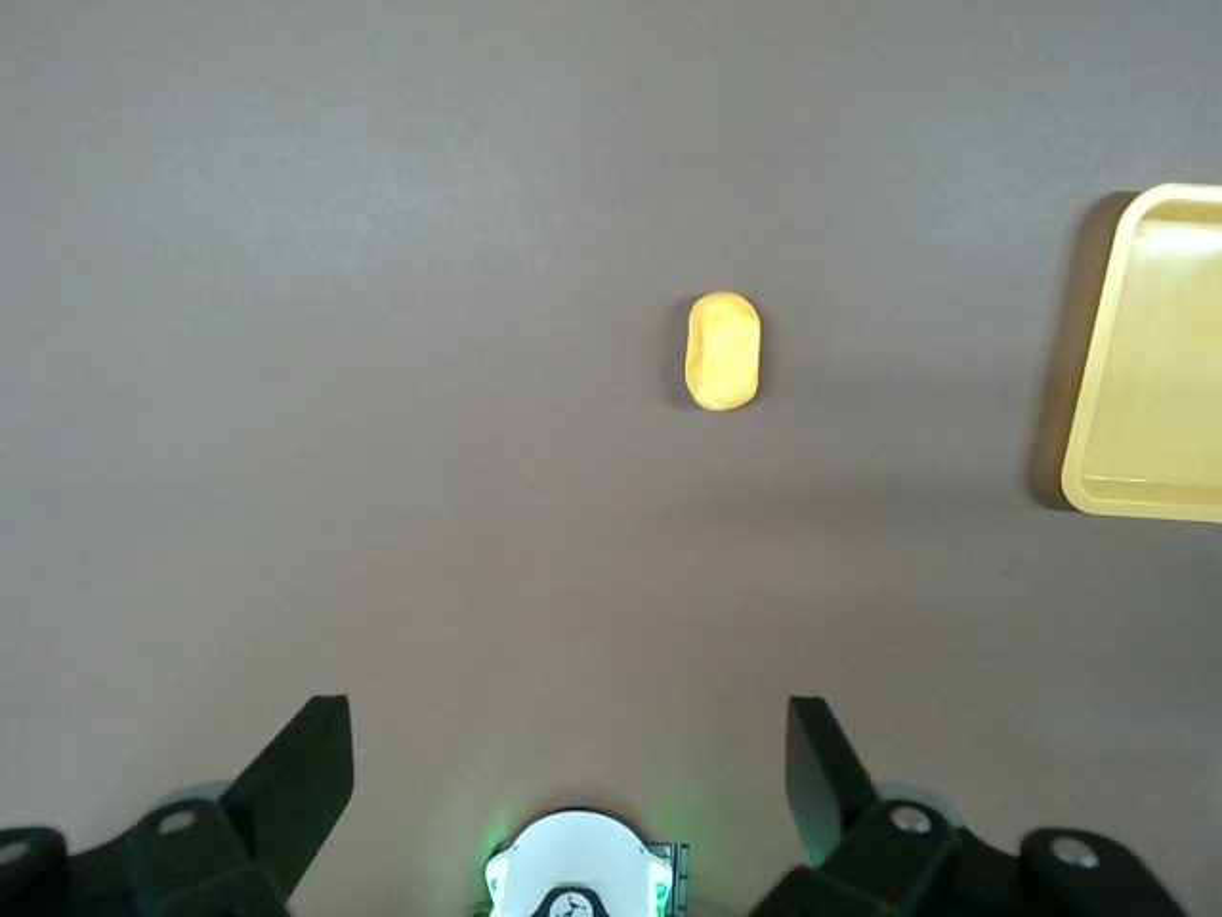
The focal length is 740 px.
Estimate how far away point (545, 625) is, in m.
0.691
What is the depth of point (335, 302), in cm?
62.4
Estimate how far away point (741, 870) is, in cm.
75.2
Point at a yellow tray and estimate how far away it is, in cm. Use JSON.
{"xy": [1142, 453], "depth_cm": 62.8}
